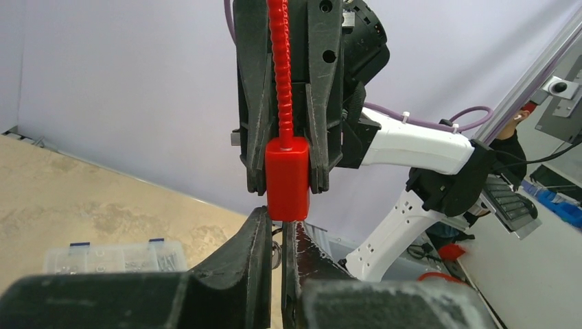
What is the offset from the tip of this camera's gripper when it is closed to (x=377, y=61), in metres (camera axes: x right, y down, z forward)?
(0.087, -0.126, 0.133)

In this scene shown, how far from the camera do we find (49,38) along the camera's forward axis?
610 mm

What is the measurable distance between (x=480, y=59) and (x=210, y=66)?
609 mm

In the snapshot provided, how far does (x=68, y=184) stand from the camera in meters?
0.611

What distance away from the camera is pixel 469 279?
9.109 feet

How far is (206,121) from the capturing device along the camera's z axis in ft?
2.329

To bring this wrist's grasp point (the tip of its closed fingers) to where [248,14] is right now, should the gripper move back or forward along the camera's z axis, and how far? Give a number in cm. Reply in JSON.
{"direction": "forward", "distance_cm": 2.4}

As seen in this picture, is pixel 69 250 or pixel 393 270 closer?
pixel 69 250

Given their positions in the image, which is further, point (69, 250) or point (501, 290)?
point (501, 290)

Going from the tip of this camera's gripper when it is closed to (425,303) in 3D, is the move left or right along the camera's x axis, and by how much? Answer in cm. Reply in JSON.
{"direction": "right", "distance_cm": 2.2}

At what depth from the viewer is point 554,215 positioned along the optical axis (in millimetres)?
2303

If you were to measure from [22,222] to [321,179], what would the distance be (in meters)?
0.618

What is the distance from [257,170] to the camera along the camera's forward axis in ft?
0.422

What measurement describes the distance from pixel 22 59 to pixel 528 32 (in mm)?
1097

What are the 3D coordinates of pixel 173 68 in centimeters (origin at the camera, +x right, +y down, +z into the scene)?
(-26.9, -21.7, 64.8)

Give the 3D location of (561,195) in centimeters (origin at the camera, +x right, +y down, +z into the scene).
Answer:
(209.6, 22.6, 230.3)

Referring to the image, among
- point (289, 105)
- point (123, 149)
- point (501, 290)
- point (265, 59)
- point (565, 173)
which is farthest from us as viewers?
point (501, 290)

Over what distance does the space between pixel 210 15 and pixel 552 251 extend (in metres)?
2.866

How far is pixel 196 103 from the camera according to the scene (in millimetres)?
686

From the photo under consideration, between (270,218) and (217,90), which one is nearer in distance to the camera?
(270,218)

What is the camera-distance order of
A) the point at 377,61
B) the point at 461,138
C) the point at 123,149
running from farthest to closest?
1. the point at 123,149
2. the point at 461,138
3. the point at 377,61

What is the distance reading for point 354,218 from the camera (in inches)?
34.95

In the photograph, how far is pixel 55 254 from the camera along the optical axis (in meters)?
0.442

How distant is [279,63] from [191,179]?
73.7 centimetres

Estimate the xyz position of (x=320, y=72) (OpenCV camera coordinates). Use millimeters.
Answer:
(14, -51, 160)

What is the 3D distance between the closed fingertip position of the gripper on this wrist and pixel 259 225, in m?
0.037

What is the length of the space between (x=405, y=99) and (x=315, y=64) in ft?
1.994
